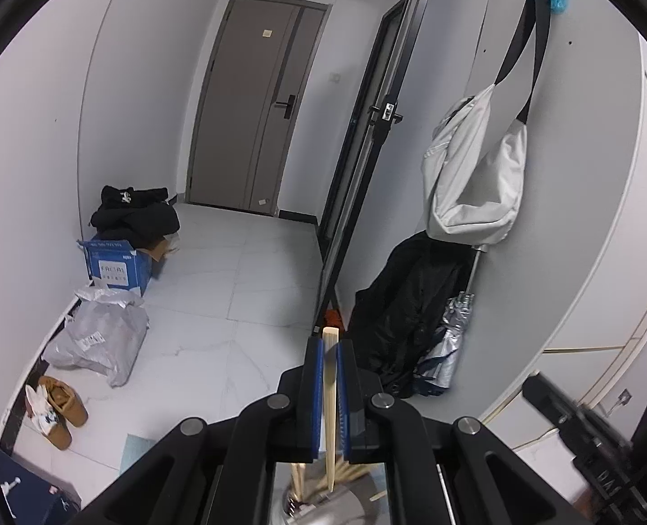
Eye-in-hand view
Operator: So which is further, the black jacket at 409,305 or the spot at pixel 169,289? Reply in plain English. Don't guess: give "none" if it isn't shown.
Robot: Between the black jacket at 409,305 and the spot at pixel 169,289, the greater distance from the camera belongs to the spot at pixel 169,289.
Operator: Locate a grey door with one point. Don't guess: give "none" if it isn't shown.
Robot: 250,125
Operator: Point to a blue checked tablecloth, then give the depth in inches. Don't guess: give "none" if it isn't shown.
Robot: none
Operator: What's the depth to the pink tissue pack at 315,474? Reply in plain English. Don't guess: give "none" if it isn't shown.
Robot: none
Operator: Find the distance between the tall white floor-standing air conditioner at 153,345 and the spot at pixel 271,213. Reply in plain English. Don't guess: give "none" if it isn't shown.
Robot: none
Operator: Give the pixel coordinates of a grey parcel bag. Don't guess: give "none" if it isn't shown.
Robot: 97,340
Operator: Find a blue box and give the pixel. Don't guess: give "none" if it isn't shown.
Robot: 115,267
